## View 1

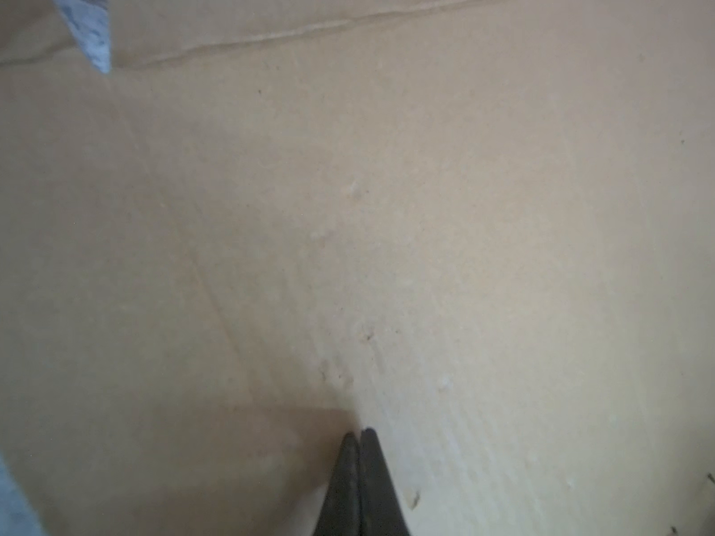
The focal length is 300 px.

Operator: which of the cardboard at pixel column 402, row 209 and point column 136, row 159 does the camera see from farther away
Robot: cardboard at pixel column 402, row 209
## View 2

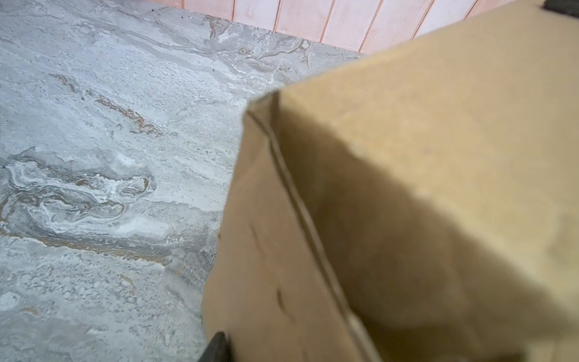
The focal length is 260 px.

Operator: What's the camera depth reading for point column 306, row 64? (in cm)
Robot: 37.8
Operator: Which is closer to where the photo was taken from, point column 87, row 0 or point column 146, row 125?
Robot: point column 146, row 125
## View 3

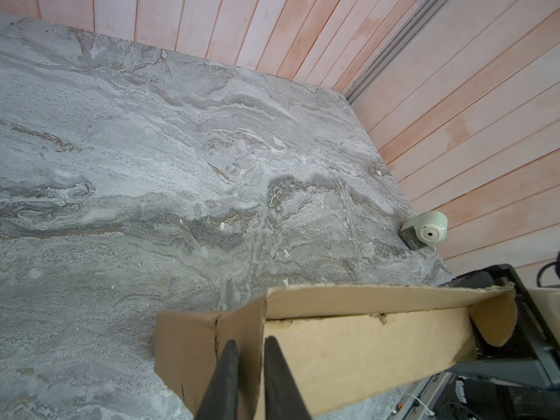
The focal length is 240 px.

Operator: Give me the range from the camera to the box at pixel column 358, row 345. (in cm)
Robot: 15.2
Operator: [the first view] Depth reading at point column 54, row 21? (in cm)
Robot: 7.7
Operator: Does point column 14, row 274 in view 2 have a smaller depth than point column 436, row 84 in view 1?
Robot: No.
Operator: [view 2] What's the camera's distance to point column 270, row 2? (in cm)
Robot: 38.8
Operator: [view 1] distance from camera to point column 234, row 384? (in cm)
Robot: 8.7
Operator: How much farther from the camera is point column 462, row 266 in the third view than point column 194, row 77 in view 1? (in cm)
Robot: 66.4
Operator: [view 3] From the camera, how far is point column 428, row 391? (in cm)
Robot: 45.0
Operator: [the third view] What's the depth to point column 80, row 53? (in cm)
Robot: 34.1
